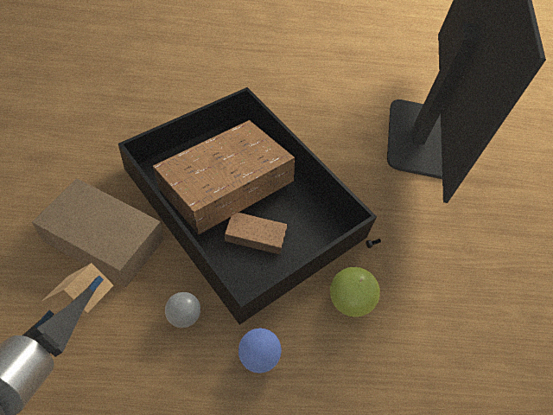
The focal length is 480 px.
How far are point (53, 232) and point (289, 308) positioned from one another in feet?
1.36

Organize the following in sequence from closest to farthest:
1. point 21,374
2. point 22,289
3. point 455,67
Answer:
1. point 21,374
2. point 22,289
3. point 455,67

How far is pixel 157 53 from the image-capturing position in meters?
1.17

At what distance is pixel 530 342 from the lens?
832 mm

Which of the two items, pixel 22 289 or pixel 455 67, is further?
pixel 455 67

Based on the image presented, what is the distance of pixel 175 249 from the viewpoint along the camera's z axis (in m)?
0.87

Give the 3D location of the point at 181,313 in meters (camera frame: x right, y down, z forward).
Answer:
(-0.149, 0.165, 0.745)

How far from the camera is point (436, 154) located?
105.3cm

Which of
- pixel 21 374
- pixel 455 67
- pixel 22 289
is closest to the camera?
pixel 21 374

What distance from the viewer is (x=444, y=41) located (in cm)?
107.8

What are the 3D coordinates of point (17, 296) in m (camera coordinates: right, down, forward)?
(-0.427, 0.146, 0.788)

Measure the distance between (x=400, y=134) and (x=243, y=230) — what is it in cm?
44.9

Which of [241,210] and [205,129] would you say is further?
[205,129]

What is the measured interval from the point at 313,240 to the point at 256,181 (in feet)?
0.52

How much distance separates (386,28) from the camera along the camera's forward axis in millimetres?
1319

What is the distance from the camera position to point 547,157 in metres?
1.10

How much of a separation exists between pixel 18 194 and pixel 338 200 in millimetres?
607

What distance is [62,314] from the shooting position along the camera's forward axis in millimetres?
490

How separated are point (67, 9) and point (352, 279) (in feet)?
3.32

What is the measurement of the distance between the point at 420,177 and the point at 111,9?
0.89 m

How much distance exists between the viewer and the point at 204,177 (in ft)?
2.83

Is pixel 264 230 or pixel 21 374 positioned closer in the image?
pixel 21 374

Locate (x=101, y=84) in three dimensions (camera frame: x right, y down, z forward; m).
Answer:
(-0.398, -0.280, 1.086)
